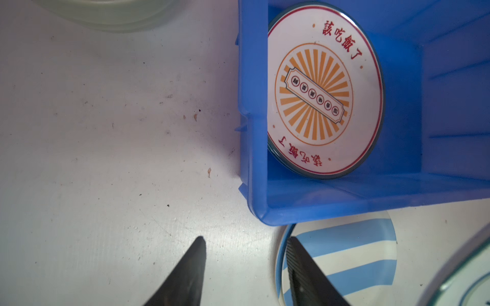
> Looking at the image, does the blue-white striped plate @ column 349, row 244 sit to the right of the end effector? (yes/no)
yes
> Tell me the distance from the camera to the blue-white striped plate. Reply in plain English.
It's 25.6 cm away.
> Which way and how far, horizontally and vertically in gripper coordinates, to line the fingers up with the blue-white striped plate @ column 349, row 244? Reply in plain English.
Move 15.8 cm to the right and 14.5 cm down.
